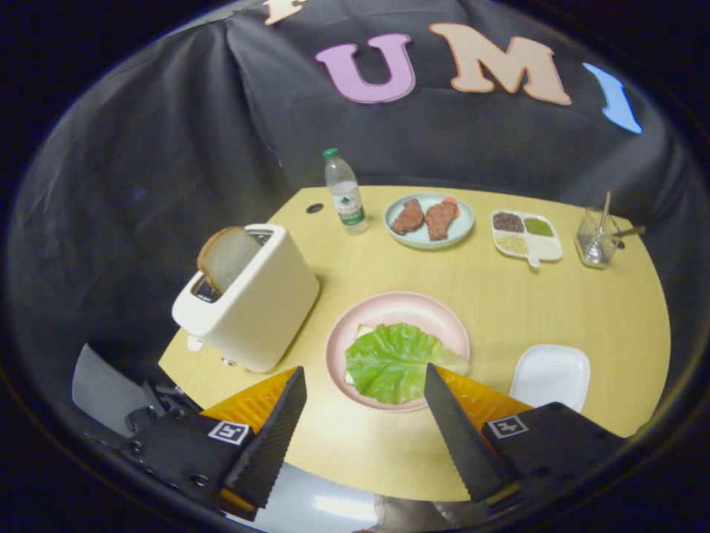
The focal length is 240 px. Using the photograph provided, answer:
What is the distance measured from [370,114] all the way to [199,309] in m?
0.797

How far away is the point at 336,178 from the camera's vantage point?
47.1cm

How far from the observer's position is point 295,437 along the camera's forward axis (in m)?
0.259

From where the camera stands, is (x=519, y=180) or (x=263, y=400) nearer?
(x=263, y=400)

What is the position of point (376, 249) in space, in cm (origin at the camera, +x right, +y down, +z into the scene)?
(4.6, -4.4, 53.3)

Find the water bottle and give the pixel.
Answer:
[345, 191]

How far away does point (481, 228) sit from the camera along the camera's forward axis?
1.670 ft

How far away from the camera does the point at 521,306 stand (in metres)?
0.336

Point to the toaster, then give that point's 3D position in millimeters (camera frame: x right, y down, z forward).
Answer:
(248, 297), at (-139, 45, 293)

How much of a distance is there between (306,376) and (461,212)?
53.0 cm

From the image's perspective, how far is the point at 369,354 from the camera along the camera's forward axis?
1.044 ft

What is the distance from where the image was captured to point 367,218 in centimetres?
64.0

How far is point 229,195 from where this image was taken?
2.699 ft

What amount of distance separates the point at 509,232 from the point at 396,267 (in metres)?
0.273

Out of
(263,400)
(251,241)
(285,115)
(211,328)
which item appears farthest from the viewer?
(285,115)

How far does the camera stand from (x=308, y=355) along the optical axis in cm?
36.8

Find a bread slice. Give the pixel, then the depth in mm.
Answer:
(226,255), 297 mm

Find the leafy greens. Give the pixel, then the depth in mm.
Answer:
(393, 361), 301 mm

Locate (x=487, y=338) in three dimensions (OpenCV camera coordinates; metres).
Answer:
(0.200, 0.125, 0.314)

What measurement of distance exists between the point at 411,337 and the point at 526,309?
21.1 centimetres

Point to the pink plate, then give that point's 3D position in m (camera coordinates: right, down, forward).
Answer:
[399,305], at (0.071, 0.072, 0.381)

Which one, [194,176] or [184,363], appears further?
[194,176]
